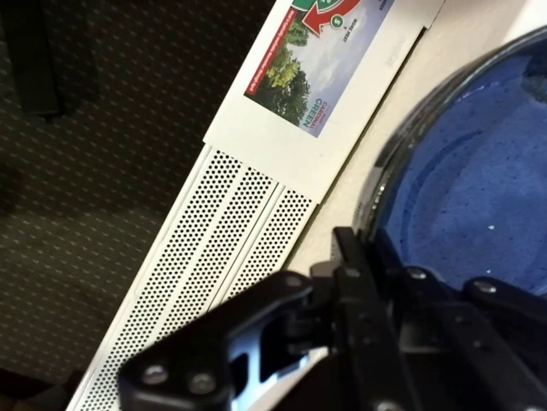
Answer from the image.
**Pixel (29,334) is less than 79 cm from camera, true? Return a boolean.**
False

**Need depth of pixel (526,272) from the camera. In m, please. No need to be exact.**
0.20 m

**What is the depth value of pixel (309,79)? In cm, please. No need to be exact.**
37 cm

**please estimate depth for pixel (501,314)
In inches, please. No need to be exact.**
4 in

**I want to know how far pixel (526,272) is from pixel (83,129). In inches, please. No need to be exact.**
37 in

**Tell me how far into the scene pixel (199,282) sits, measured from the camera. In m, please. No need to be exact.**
0.41 m

